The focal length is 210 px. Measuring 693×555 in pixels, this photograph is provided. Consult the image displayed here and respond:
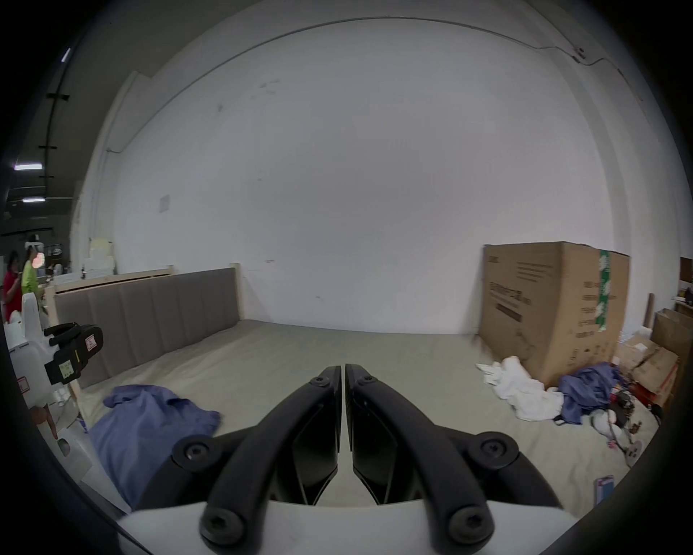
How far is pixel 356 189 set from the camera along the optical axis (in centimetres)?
107.5

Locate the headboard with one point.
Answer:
(155, 312)

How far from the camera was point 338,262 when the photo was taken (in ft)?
3.771

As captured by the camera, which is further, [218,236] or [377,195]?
[218,236]

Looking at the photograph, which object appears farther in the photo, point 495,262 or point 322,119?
point 322,119

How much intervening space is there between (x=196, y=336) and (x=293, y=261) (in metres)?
0.719

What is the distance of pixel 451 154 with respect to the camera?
3.025 feet

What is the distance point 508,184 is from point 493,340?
0.872 metres

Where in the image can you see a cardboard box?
(555, 311)

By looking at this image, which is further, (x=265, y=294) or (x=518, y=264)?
(x=265, y=294)

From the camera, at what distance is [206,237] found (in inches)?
53.51

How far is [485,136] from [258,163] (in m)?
1.473

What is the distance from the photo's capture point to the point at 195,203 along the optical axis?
135.9 centimetres

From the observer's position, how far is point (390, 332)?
113.3 centimetres

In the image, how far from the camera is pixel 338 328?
3.941ft

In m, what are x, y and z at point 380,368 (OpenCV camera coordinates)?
(0.130, 0.348, 0.734)

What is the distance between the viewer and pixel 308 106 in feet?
3.474

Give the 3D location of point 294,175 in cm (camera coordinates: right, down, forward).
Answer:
(-32.4, -63.2, 114.3)

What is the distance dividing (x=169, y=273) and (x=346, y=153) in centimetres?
177.4
